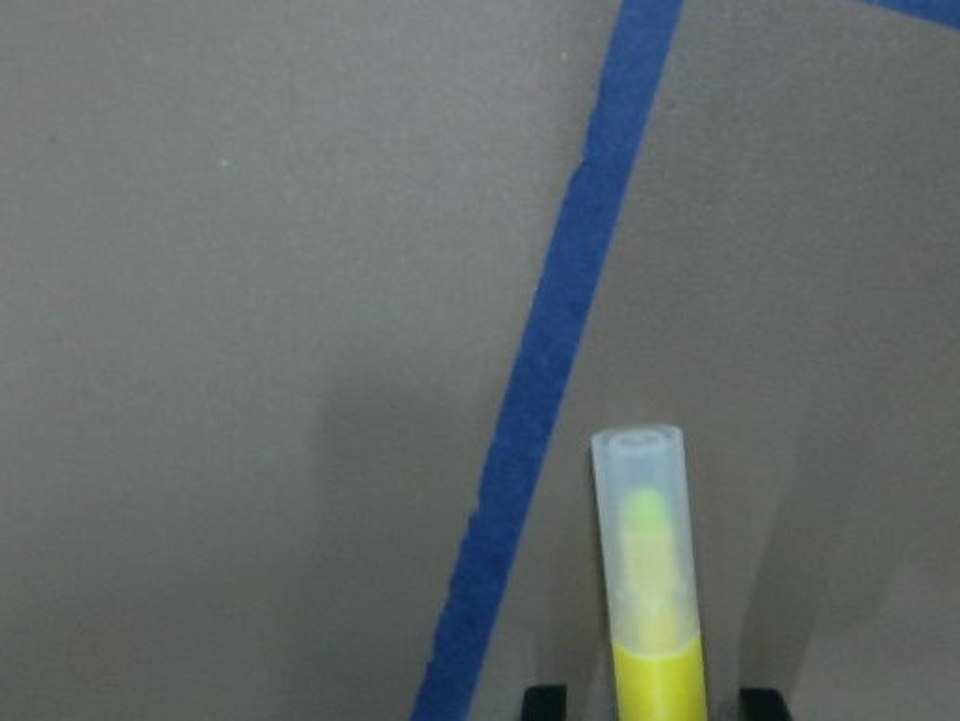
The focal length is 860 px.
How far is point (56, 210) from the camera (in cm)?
15.1
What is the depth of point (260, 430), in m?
0.155
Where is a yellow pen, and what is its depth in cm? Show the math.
Location: (639, 461)
Endpoints: (606, 579), (693, 571)
Apparent span = √((693 - 606)² + (579 - 571)²) = 87 px
Physical span ≈ 1.5 cm
Distance = focal length × physical span / apparent span = 860 × 1.5 / 87 = 14.8 cm
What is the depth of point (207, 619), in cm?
15.8
